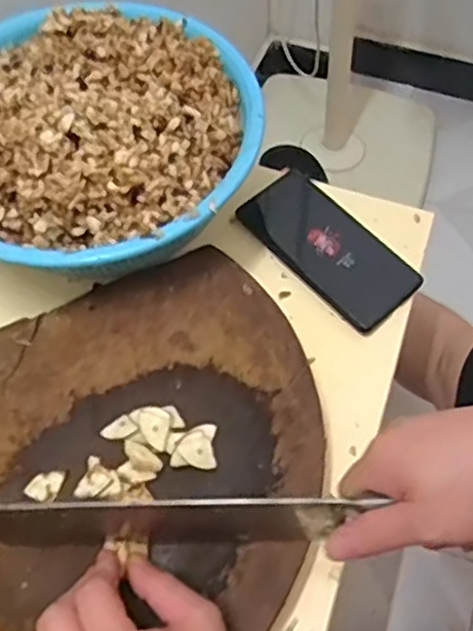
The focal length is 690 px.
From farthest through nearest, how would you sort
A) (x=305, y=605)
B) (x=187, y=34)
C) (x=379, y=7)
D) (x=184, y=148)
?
(x=379, y=7) → (x=187, y=34) → (x=184, y=148) → (x=305, y=605)

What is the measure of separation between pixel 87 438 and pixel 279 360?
14.0 centimetres

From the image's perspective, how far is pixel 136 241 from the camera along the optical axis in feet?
1.566

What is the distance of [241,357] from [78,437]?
122mm

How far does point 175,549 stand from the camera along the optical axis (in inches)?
17.77

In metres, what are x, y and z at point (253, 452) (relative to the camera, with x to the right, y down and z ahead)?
(0.014, 0.092, 0.480)

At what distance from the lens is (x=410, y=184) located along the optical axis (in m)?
1.148

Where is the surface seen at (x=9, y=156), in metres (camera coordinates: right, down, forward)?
(-0.154, -0.111, 0.495)

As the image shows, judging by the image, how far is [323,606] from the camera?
46.2cm

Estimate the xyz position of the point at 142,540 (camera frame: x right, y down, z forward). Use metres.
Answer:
(-0.055, 0.137, 0.451)

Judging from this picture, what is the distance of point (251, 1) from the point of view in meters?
1.169

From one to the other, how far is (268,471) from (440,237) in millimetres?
788

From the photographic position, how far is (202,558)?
0.446 meters

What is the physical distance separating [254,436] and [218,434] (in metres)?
0.025

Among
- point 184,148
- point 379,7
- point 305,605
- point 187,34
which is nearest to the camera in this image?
point 305,605

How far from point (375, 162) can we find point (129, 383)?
2.545 feet

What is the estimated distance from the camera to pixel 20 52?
0.564 metres

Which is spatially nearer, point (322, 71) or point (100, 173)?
point (100, 173)

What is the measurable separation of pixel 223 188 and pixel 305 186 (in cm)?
13.6

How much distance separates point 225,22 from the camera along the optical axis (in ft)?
4.012

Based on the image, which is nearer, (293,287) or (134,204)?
(134,204)

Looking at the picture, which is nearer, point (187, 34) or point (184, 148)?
point (184, 148)

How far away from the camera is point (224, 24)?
122.7 centimetres
